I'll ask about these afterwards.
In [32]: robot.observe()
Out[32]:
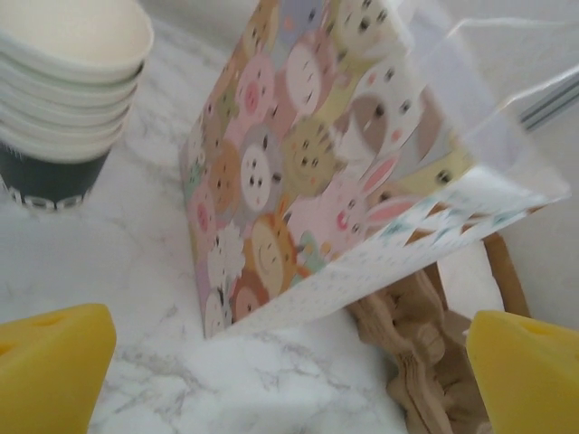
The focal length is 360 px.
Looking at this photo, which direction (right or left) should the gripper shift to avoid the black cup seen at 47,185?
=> right
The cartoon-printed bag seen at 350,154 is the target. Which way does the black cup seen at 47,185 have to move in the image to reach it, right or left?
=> right
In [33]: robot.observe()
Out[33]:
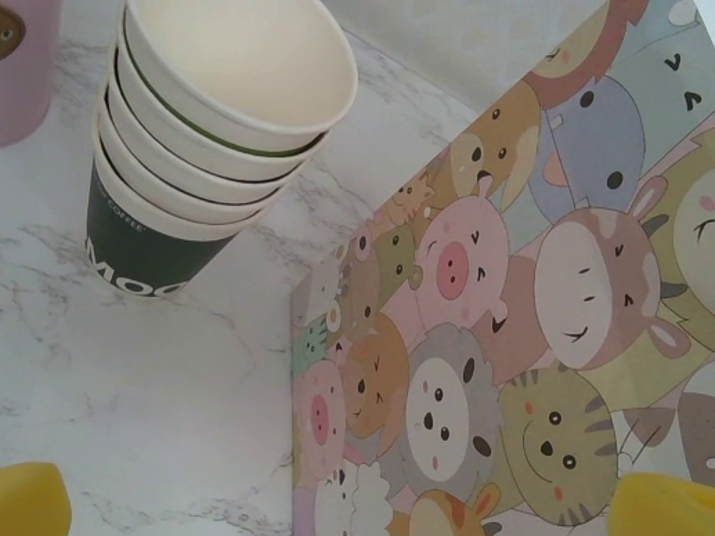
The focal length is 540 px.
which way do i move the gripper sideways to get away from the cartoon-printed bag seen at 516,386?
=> left
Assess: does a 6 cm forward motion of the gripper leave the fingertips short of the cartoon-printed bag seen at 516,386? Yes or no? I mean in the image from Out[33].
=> Yes
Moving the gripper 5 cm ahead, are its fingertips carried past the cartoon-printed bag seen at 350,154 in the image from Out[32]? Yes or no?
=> No
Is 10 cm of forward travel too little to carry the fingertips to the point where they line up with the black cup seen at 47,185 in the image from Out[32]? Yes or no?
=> Yes
